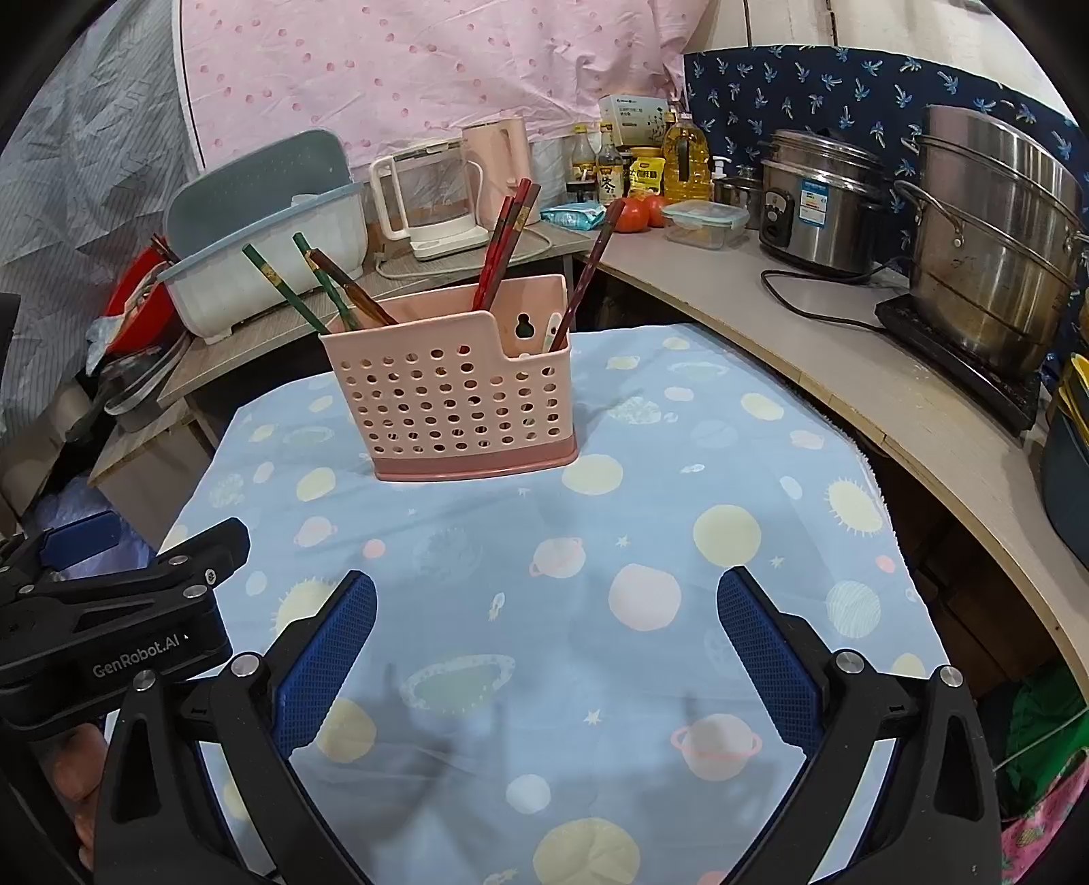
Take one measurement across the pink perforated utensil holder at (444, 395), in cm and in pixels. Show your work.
Physical span ≈ 16.0 cm
Edge pixels: (440, 289), (465, 478)
Apparent span = sqrt((465 - 440)^2 + (478 - 289)^2) = 191 px
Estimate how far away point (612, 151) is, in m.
0.837
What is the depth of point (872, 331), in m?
0.446
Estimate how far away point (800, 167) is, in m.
0.490
